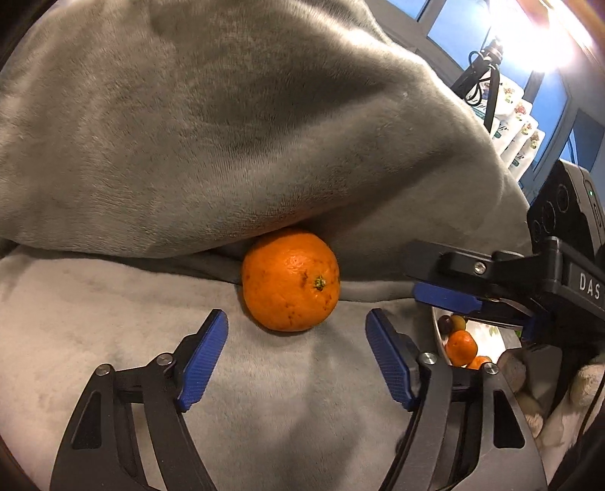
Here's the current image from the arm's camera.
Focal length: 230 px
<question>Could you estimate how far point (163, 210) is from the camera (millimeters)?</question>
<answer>Approximately 121 millimeters.</answer>
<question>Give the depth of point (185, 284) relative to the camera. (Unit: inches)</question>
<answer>Approximately 6.1 inches.</answer>
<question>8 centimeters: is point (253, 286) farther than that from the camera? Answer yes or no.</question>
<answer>Yes.</answer>
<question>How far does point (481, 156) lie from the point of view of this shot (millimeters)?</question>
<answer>Approximately 142 millimeters.</answer>
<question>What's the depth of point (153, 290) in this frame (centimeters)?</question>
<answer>Approximately 13.8 centimeters.</answer>
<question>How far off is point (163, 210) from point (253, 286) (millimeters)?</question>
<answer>Approximately 74 millimeters.</answer>
